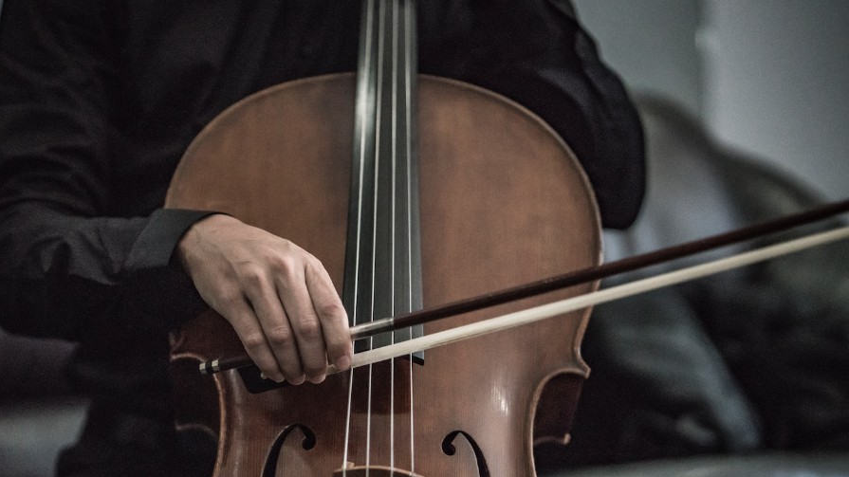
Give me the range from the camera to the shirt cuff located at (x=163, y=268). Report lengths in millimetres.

891

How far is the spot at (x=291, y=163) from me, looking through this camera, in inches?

39.2

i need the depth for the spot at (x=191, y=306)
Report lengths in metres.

0.867

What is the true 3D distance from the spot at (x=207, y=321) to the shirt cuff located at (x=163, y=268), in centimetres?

7.3

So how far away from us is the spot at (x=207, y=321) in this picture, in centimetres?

85.3

